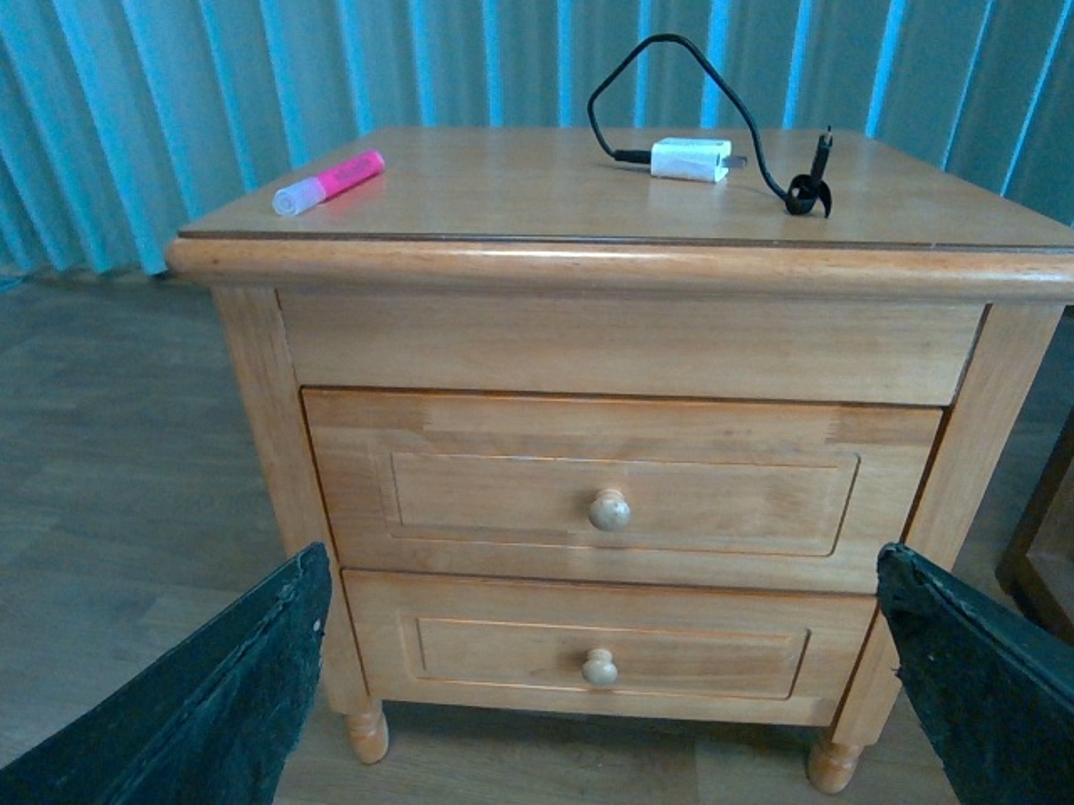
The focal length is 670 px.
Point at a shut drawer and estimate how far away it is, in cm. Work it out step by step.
Position in the image: (613, 493)
Opposite edges: (320, 474), (911, 501)
Size in pixels = √((911 - 320)² + (501 - 474)²) = 592 px
True size ≈ 36.2 cm
Distance = focal length · true size / size in pixels = 670 · 36.2 / 592 = 41.0 cm
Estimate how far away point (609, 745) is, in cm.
61.6
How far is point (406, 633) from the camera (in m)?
0.494
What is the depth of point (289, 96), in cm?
139.6
